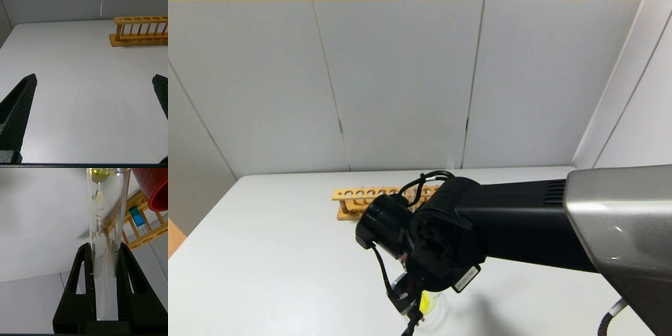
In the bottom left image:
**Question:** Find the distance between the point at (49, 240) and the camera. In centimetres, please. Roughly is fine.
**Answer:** 36 centimetres

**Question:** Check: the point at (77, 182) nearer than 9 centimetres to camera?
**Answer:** no

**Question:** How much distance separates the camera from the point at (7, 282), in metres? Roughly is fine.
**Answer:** 0.57 metres

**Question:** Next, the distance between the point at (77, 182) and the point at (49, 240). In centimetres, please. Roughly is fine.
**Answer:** 18 centimetres

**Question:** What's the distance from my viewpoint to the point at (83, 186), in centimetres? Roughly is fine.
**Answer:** 22 centimetres

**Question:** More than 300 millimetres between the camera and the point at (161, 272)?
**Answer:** yes

